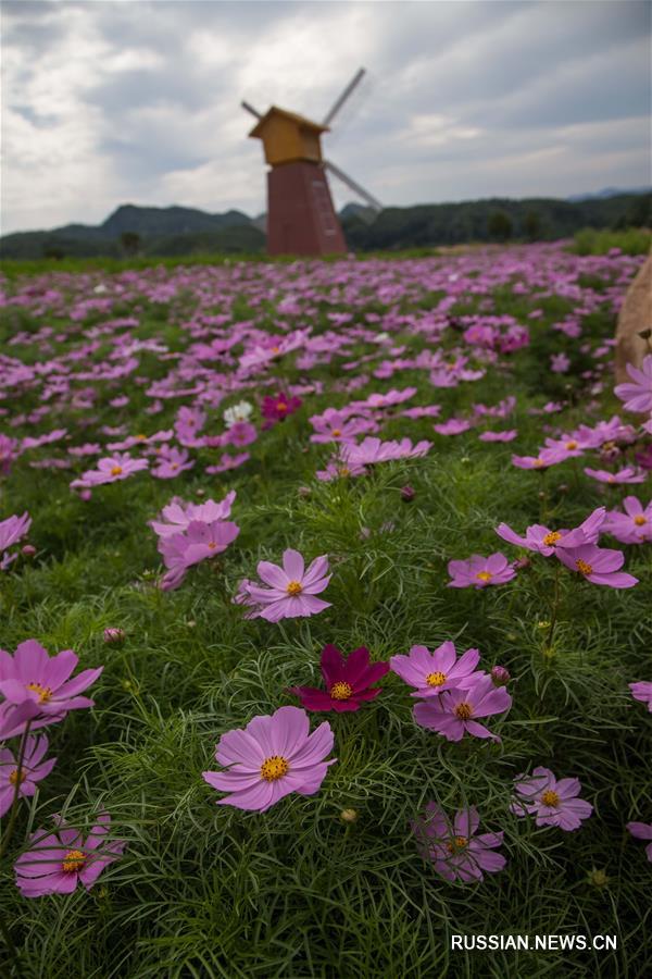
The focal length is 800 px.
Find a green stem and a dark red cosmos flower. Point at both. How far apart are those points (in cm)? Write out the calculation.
Green stem: pixel (554, 608), depth ≈ 59.2 cm
Dark red cosmos flower: pixel (342, 681), depth ≈ 56.6 cm
Offset across the image ≈ 16.5 cm
Depth offset = 59.2 − 56.6 = 2.6 cm
Total distance = √(offset across the image² + depth offset²) = √(16.5² + 2.6²) = 16.7 cm
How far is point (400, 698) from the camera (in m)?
0.59
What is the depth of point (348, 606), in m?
0.64
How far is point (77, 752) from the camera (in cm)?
62.1
